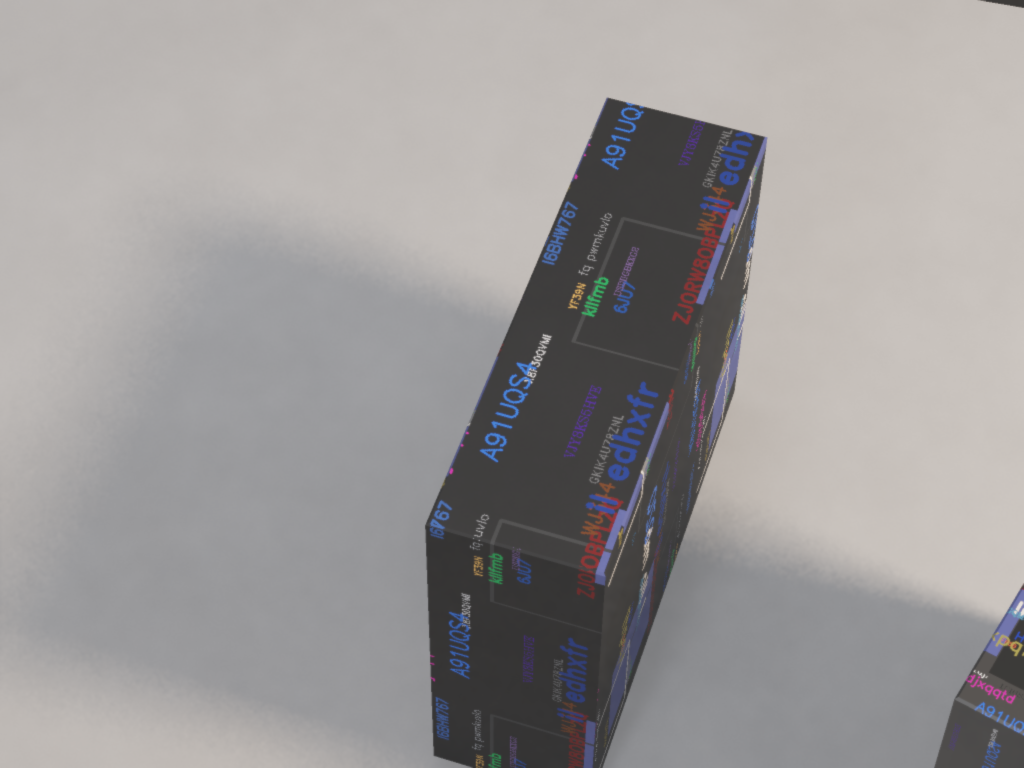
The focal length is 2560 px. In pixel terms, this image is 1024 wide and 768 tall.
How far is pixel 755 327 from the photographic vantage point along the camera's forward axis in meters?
1.058

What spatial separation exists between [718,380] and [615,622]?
14.3 cm

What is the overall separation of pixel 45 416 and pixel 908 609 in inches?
13.79

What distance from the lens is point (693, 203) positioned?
0.894 meters

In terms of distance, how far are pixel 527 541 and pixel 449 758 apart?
155 millimetres

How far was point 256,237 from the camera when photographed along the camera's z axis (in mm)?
1085

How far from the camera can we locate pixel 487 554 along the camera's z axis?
0.816 metres

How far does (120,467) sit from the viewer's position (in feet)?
3.326

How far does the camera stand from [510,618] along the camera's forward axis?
0.842 m

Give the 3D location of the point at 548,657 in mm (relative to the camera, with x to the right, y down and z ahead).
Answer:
(12, 91, 854)

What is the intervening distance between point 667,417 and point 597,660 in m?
0.084

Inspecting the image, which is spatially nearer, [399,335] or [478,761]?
[478,761]

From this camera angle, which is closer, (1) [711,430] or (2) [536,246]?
(1) [711,430]

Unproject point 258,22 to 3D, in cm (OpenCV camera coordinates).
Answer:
(-11.5, -16.4, 116.0)

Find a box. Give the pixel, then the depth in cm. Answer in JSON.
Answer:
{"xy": [590, 444], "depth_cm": 83.2}

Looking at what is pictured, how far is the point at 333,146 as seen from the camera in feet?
3.660

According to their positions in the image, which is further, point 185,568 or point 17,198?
point 17,198

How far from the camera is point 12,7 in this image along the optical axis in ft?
3.820
